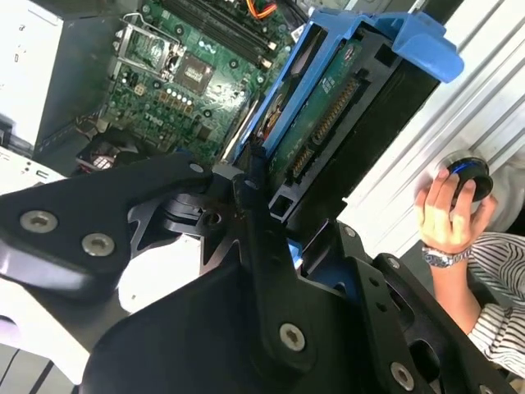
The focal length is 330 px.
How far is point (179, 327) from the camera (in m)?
0.063
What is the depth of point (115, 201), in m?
0.080
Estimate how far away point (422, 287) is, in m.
0.110
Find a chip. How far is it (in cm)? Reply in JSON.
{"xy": [194, 75], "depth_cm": 41.7}
